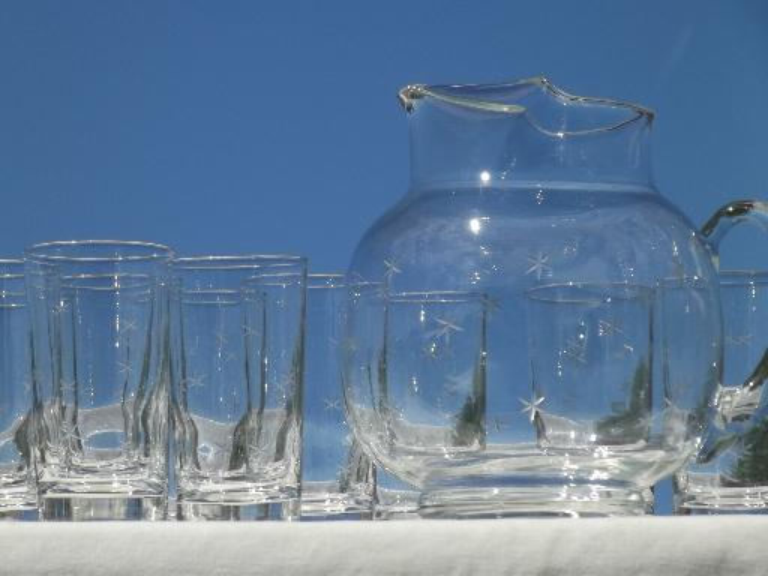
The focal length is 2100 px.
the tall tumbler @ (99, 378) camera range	1002 millimetres
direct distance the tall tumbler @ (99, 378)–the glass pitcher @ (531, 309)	211 millimetres
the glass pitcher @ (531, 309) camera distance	1018 millimetres
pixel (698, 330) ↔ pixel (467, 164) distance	144 millimetres
